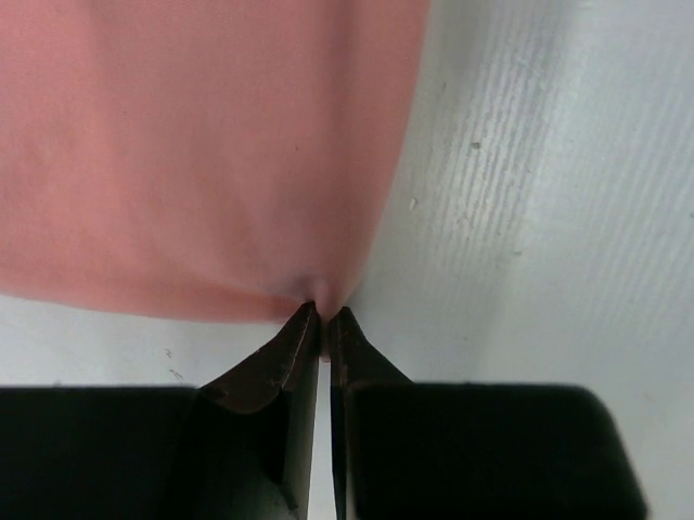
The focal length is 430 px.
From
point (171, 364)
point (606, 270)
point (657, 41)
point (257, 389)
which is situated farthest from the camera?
point (171, 364)

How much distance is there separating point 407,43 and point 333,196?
49 millimetres

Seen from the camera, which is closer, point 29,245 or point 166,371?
point 29,245

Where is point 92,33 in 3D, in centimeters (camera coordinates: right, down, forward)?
(-7.1, -6.6, 11.8)

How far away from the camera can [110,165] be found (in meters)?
0.135

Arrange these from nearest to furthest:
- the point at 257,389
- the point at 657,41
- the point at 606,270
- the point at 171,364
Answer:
1. the point at 257,389
2. the point at 657,41
3. the point at 606,270
4. the point at 171,364

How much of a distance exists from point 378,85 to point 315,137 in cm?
2.4

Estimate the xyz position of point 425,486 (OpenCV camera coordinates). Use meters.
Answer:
(0.006, 0.016, 0.030)

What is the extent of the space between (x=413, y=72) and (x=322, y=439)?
0.143m

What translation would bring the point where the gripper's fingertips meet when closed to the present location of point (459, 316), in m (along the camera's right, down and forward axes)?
(0.047, 0.001, 0.002)

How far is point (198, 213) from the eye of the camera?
14.0 cm

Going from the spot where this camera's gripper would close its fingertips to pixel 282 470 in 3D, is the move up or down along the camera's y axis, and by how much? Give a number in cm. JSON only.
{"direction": "down", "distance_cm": 2.0}

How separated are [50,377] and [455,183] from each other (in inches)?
7.00

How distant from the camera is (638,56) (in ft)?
0.381

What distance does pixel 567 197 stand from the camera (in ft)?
0.435

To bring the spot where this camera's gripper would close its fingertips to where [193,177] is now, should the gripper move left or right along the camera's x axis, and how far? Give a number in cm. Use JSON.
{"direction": "left", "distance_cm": 4.2}

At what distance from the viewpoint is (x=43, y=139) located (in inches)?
5.21

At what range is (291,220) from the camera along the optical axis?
141 mm

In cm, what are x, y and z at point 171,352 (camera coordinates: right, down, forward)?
(-6.7, 3.4, 16.6)

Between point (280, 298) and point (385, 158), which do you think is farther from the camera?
point (280, 298)

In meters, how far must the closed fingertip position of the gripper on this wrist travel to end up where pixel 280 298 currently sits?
0.018

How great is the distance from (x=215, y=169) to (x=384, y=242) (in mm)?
60

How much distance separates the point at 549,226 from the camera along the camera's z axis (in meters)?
0.137

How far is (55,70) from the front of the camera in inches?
4.87

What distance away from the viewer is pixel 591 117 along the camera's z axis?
12.3cm

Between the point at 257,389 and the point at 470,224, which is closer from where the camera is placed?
the point at 257,389

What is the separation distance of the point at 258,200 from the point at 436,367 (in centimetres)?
9.0
